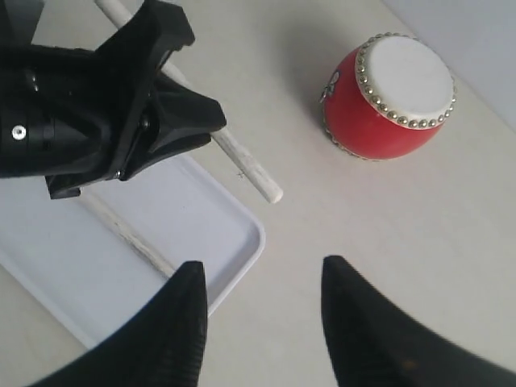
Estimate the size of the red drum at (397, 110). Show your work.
Real size ≈ 13.0 cm
Edges: (345, 58), (427, 140)
Size in pixels = √((427 − 345)² + (140 − 58)²) = 116 px
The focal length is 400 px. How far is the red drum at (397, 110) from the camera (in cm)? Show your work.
Distance = focal length × real size ÷ size in pixels = 400 × 13.0 ÷ 116 = 44.8 cm
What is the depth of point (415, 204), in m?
0.502
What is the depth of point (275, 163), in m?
0.472
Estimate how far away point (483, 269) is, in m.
0.492
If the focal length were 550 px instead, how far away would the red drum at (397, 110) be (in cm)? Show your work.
Distance = focal length × real size ÷ size in pixels = 550 × 13.0 ÷ 116 = 61.6 cm
